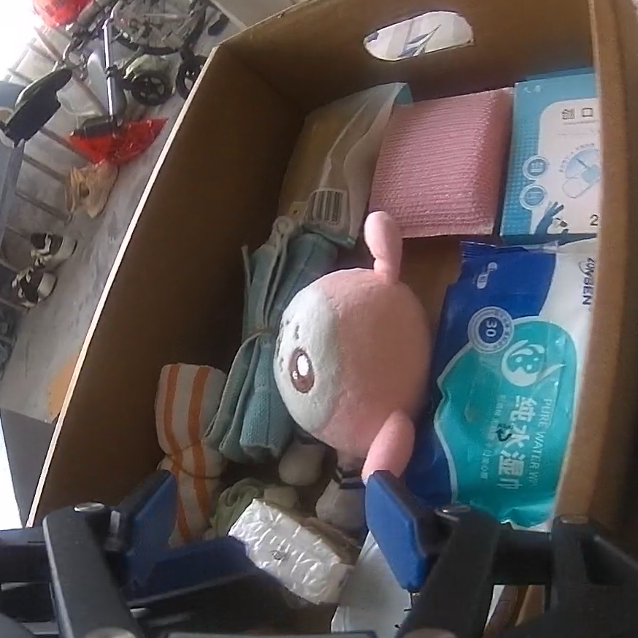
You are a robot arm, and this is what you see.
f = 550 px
How much jaw opening does the pink plush doll require? The breadth of the pink plush doll is about 7.9 centimeters.
Looking at this picture, how long is the pink plush doll? The true length of the pink plush doll, not its pixel size, is 12.4 centimeters.
Guess how far the pink plush doll is from the lens. The z-distance from the camera to the pink plush doll is 25.7 centimeters.
So how far away from us is the cardboard box located at 170,303 in this picture? Seen from the camera, the cardboard box located at 170,303 lies at a depth of 36.9 centimeters.
